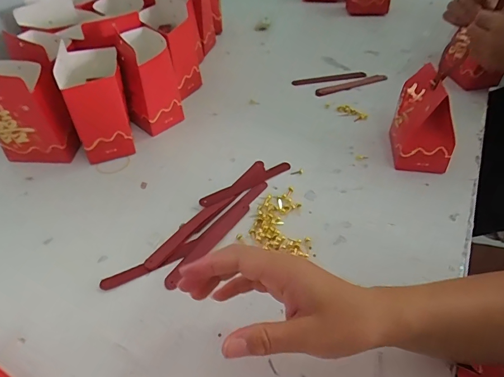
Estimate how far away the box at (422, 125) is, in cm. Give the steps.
Edge pixels: (426, 63), (443, 173)
Real size ≈ 13.9 cm
Size in pixels = √((443 - 426)² + (173 - 63)²) = 111 px
Focal length ≈ 380 px
Depth = focal length · real size / size in pixels = 380 · 13.9 / 111 = 47.6 cm
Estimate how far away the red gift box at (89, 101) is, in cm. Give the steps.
Edge pixels: (83, 49), (105, 162)
Real size ≈ 15.0 cm
Size in pixels = √((105 - 83)² + (162 - 49)²) = 115 px
Depth = focal length · real size / size in pixels = 380 · 15.0 / 115 = 49.6 cm
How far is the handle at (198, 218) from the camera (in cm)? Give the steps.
Edge pixels: (143, 263), (263, 164)
Real size ≈ 18.1 cm
Size in pixels = √((263 - 143)² + (263 - 164)²) = 156 px
Depth = focal length · real size / size in pixels = 380 · 18.1 / 156 = 44.1 cm
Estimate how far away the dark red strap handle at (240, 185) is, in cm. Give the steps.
Edge pixels: (200, 205), (285, 162)
Real size ≈ 11.8 cm
Size in pixels = √((285 - 200)² + (205 - 162)²) = 95 px
Depth = focal length · real size / size in pixels = 380 · 11.8 / 95 = 47.2 cm
